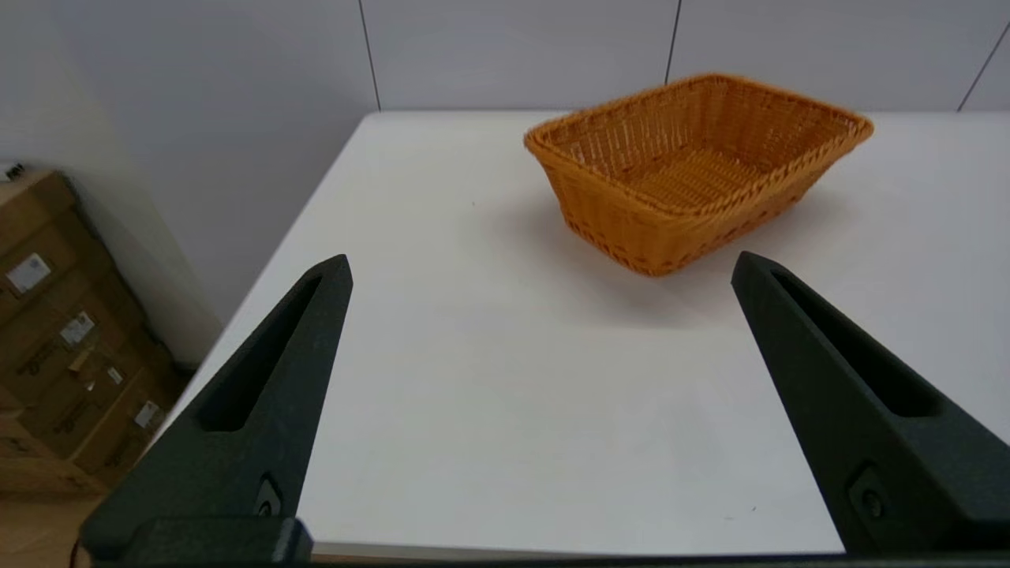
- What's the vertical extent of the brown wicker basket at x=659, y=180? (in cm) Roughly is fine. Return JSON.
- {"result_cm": 9}
